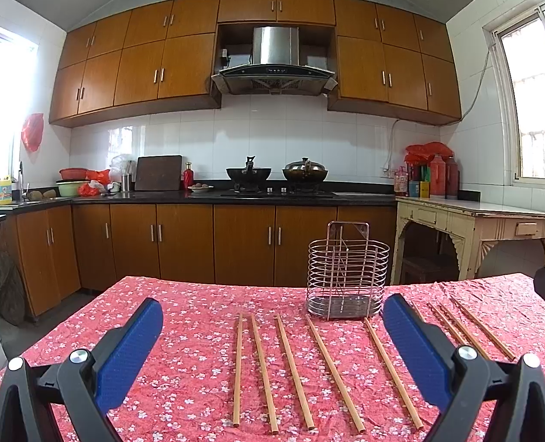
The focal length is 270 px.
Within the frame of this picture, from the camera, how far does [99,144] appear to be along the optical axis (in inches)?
81.70

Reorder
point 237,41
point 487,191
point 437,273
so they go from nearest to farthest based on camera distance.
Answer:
point 437,273 → point 487,191 → point 237,41

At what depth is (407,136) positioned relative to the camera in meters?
2.088

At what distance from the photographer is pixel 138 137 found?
6.800 ft

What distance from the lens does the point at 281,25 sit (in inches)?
64.64

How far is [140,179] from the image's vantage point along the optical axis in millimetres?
2037

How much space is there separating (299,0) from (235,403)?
235.4 cm

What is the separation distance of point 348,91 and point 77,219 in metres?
2.178

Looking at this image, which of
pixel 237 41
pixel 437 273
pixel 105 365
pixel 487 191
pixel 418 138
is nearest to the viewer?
pixel 105 365

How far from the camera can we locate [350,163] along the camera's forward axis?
211.9 cm

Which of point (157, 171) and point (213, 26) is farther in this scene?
point (157, 171)

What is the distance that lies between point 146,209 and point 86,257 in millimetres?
686

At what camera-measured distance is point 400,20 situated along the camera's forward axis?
5.148 feet

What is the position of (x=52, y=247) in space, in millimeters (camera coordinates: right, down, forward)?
(-1506, 179, 1359)

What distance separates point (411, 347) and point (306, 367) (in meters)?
0.277

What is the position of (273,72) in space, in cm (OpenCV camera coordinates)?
(0.5, -99.6, 159.0)

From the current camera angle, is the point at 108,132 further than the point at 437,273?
Yes

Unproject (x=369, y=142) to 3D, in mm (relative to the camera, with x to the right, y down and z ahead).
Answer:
(825, -667, 2097)

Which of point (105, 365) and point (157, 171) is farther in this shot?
point (157, 171)

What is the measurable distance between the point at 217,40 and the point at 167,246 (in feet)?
5.061

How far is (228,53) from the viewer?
1.969 meters

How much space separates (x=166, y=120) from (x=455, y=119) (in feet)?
8.142

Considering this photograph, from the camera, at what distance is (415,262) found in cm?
133.1
